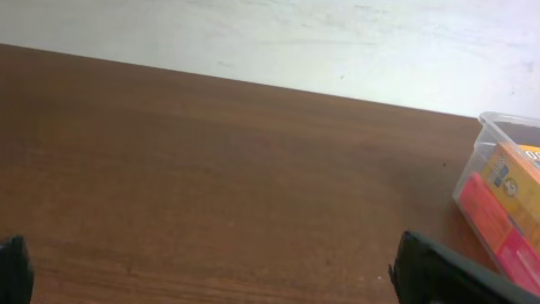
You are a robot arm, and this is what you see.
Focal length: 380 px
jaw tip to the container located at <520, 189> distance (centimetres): 35.2
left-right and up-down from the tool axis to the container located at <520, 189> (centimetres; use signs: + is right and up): [26.5, -12.5]
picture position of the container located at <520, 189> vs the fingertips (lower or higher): higher
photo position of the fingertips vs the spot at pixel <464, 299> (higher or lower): higher
